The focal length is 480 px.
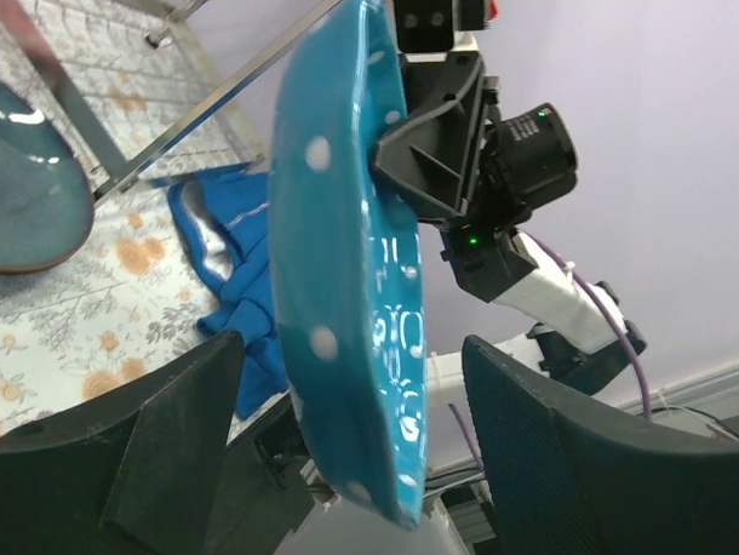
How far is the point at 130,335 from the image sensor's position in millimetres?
469

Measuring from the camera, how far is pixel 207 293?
2.006ft

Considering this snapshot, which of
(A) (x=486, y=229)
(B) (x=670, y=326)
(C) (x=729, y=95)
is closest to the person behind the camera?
(A) (x=486, y=229)

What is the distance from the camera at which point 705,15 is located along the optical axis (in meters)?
0.694

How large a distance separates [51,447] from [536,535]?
8.2 cm

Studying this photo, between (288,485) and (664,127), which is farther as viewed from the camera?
(664,127)

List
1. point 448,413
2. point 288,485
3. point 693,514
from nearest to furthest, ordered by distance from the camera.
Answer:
point 693,514, point 288,485, point 448,413

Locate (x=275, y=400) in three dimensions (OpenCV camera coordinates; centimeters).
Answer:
(-12.5, 16.3, 62.3)

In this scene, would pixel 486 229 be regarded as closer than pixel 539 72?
Yes

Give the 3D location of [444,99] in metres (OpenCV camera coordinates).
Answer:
(0.041, -0.098, 0.265)

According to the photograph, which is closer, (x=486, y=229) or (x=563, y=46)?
(x=486, y=229)

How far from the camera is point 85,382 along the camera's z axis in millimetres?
401

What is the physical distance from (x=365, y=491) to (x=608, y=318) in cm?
45.0

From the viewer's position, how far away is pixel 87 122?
1.527 feet

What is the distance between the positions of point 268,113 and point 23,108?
0.480m

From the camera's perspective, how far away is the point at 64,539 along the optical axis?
6.2 cm

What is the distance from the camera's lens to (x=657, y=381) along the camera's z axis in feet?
2.590

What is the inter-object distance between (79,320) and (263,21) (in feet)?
2.095

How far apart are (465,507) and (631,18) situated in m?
0.981

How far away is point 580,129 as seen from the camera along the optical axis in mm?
755

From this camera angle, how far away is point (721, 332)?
75.5 centimetres

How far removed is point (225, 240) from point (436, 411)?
1.643 feet

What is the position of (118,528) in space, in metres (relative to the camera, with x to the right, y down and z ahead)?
(-0.040, 0.040, 0.072)
